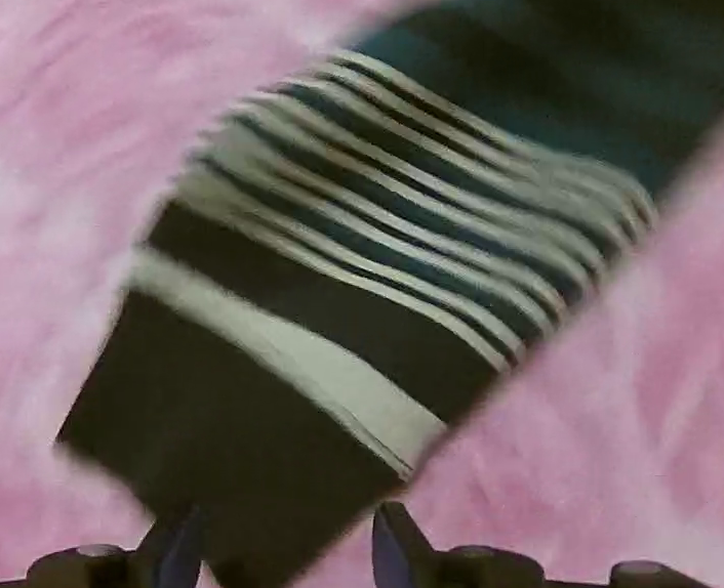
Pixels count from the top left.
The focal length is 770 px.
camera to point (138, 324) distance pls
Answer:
Approximately 225mm.
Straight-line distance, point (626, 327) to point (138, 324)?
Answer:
My estimate is 140mm.
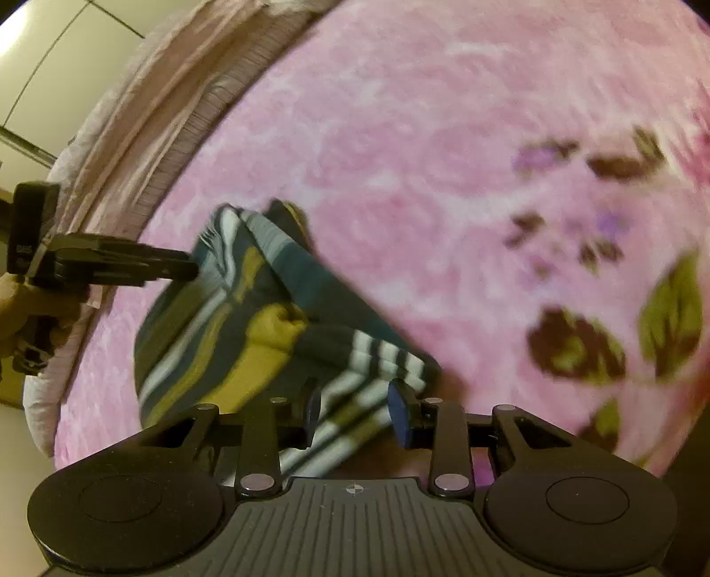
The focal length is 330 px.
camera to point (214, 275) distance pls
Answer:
Approximately 287mm.
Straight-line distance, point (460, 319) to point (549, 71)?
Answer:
My estimate is 249mm.
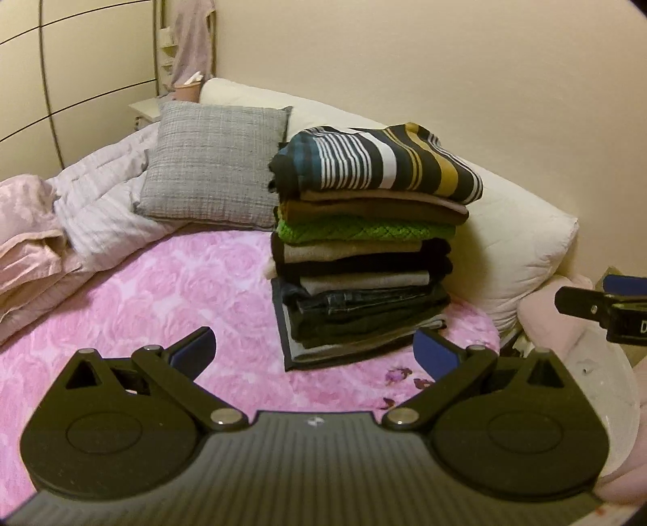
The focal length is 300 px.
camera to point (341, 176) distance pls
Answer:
Approximately 357mm.
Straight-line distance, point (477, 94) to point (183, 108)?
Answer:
My estimate is 798mm.
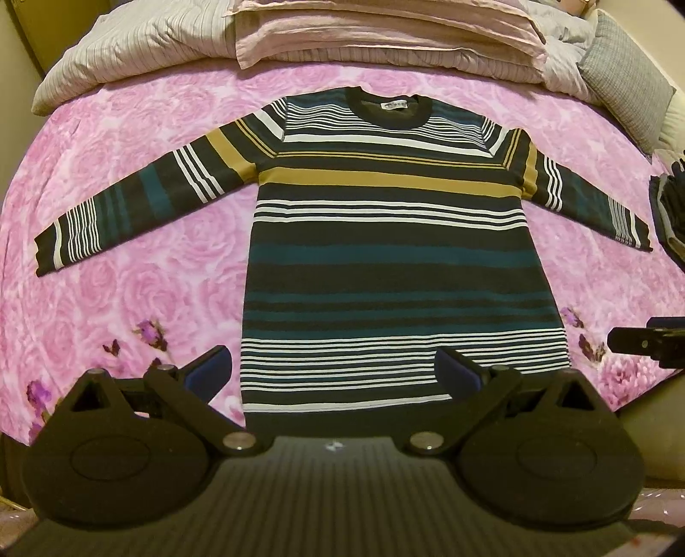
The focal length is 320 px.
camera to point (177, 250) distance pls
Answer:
Approximately 415mm.
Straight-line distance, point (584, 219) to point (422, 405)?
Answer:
My estimate is 491mm.
